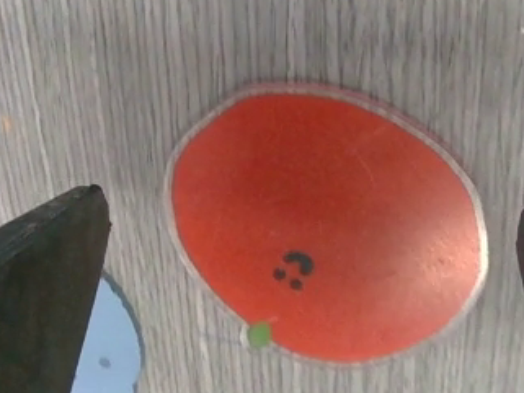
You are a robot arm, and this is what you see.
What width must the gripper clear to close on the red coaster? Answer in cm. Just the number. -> 8.6
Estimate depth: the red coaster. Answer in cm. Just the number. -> 18.7
